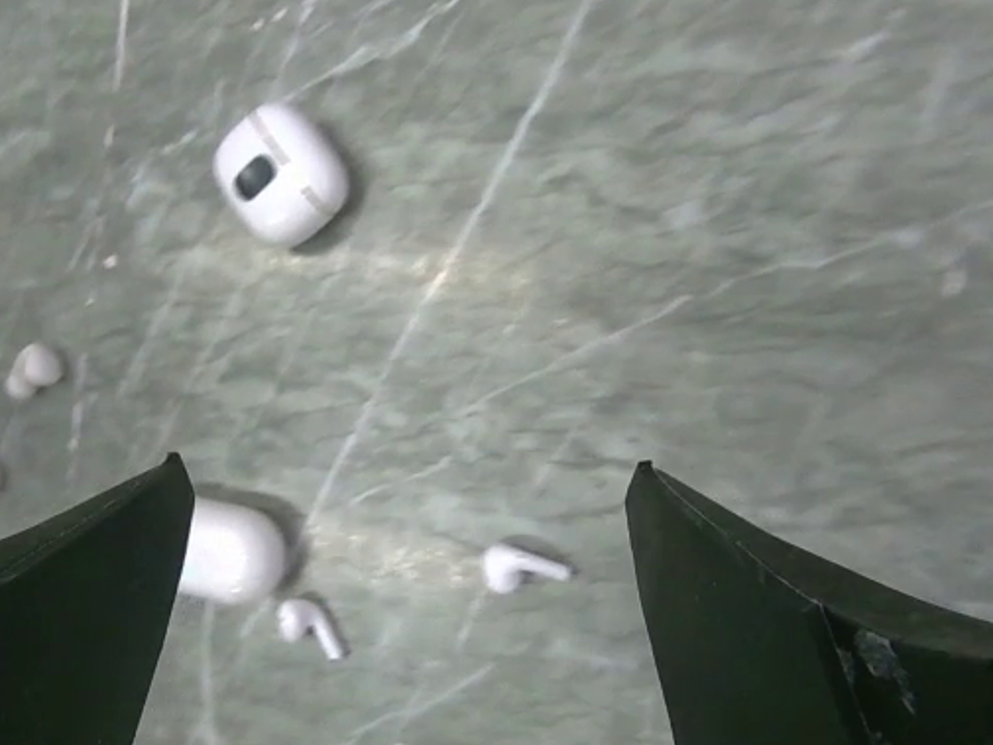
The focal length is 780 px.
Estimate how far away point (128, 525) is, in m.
0.121
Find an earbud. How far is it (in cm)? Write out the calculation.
Location: (303, 616)
Edges: (277, 611), (339, 637)
Apparent size = sqrt((339 - 277)**2 + (637 - 611)**2) = 67 px
True size ~ 2.7 cm
Depth = focal length * true size / apparent size = 780 * 2.7 / 67 = 31.4 cm
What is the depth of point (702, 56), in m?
0.273
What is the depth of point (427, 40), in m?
0.302
